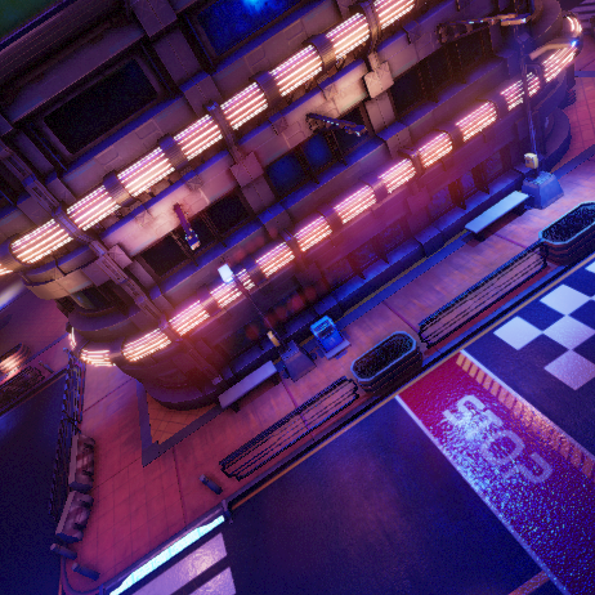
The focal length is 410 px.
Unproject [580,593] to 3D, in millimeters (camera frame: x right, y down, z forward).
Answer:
(5604, 5894, 9138)

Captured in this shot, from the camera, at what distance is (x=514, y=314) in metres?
14.1

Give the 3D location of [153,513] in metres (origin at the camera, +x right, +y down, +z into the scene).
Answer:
(-5.06, 7.46, 14.38)

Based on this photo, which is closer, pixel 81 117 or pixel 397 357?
pixel 81 117

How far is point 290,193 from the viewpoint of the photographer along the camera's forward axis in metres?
14.2

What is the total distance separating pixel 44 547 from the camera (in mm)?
15596

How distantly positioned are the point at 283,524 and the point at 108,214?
10.3 metres

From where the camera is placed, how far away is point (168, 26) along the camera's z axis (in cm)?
996

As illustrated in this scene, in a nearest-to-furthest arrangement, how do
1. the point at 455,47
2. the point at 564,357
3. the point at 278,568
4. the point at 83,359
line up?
the point at 278,568 < the point at 564,357 < the point at 455,47 < the point at 83,359

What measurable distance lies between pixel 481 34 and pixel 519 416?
12.4 meters

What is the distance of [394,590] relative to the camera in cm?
1036

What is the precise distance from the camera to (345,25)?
11.0 metres

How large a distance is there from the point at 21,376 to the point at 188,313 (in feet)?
57.4

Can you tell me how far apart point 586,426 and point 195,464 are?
39.2 feet

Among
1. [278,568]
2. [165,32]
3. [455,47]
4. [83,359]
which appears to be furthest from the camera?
[83,359]

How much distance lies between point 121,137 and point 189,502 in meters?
11.9

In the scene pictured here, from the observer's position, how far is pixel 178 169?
11070 mm

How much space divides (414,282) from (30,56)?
14.1 m

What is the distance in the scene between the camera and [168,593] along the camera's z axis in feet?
41.0

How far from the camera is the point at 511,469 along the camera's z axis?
36.4 feet

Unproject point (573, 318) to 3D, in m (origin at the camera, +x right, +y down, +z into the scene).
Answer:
(8.18, 0.58, 13.14)

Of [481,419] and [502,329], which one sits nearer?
[481,419]

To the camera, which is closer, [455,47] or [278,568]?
[278,568]
